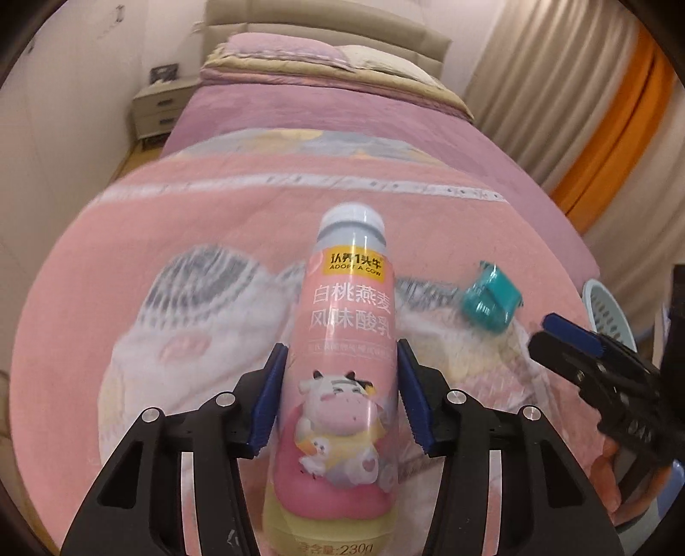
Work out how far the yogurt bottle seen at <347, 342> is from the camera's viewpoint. 10.0 centimetres.
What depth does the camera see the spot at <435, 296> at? 18.9 centimetres.
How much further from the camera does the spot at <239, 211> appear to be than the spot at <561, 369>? 7.4 centimetres.
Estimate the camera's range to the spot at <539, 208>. 89.4 centimetres.
